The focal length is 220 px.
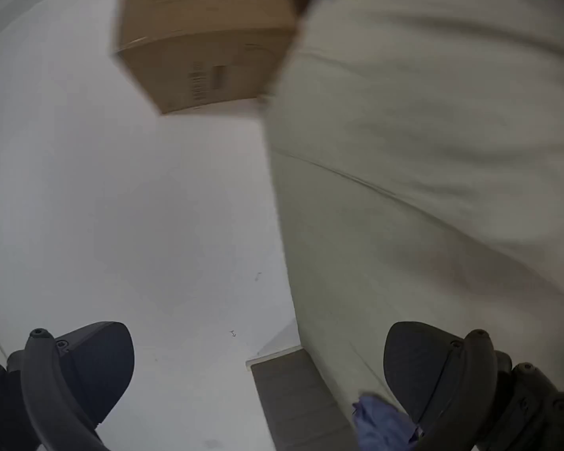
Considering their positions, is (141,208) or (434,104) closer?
(434,104)

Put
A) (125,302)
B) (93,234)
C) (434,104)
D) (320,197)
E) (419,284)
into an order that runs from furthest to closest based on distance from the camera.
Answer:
1. (125,302)
2. (93,234)
3. (320,197)
4. (419,284)
5. (434,104)

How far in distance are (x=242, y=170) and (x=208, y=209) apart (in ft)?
0.833

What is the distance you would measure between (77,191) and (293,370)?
1.512 meters

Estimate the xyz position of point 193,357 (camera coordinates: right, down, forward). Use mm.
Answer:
(-545, 861, 1208)

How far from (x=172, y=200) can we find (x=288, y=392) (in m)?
1.149

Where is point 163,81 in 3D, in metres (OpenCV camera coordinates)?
(-0.386, -0.487, 0.577)

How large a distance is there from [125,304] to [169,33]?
1270 millimetres

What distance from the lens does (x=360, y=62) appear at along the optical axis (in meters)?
0.288

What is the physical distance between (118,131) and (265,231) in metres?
0.897

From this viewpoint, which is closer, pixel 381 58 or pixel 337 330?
pixel 381 58

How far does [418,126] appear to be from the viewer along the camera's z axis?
24.7cm

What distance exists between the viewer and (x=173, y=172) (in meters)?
0.946

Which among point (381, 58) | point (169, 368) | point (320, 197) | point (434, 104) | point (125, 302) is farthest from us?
point (169, 368)

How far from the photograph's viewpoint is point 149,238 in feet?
3.198

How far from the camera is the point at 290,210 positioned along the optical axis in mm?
898

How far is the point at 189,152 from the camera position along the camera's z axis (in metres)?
0.948

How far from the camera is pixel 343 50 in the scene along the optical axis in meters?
0.305

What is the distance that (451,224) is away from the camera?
0.799 ft

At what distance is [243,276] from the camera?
1181 millimetres

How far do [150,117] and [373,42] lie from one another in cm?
99.4

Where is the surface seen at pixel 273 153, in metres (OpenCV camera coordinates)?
(-0.030, -0.294, 0.888)
